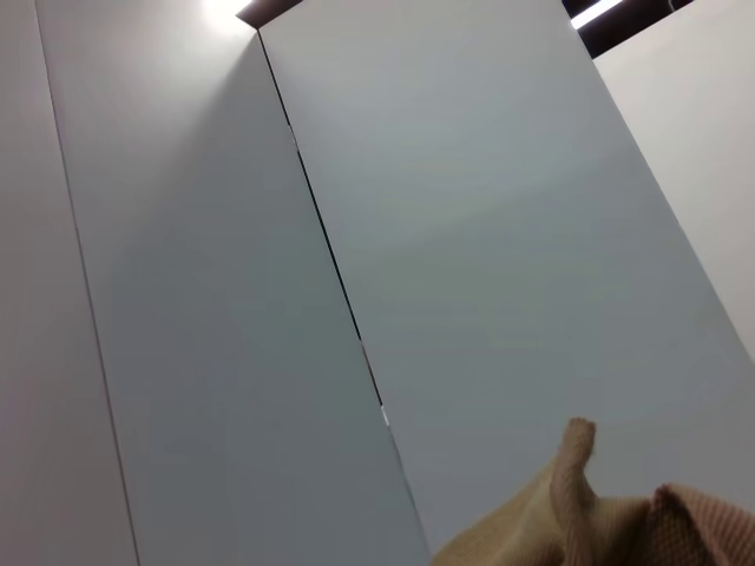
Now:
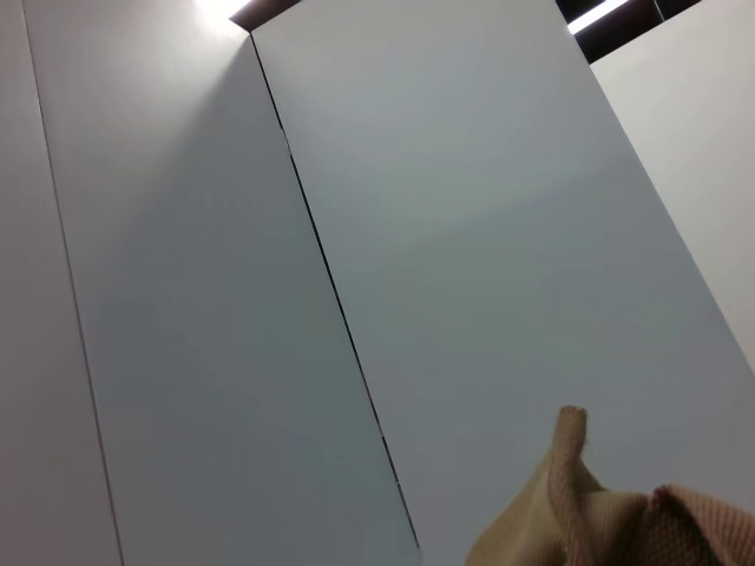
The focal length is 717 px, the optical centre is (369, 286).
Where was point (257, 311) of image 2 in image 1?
[266, 307]
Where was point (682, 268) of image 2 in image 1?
[685, 262]
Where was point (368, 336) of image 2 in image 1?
[375, 331]
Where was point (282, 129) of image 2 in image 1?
[289, 125]
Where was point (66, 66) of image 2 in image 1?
[78, 67]
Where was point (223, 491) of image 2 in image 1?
[234, 481]
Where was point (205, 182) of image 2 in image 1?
[214, 179]
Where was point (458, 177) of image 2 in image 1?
[463, 173]
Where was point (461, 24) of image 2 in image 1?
[466, 21]
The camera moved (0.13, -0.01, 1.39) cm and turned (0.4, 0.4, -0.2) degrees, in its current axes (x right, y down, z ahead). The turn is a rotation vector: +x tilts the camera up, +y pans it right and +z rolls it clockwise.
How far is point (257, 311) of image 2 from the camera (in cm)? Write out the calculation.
In image 1: (266, 307)
Lens distortion: small
Without the rotation = (266, 307) rotated by (-0.4, -0.4, 0.2) degrees = (261, 312)
Disparity in x = 261 − 257 = 4 px, too small to triangulate
Depth ≈ 87.7 cm
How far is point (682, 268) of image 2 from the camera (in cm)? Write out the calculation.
In image 1: (685, 262)
Lens distortion: small
Without the rotation = (685, 262) rotated by (-0.4, -0.4, 0.2) degrees = (679, 268)
Disparity in x = 679 − 682 = -3 px, too small to triangulate
Depth ≈ 83.4 cm
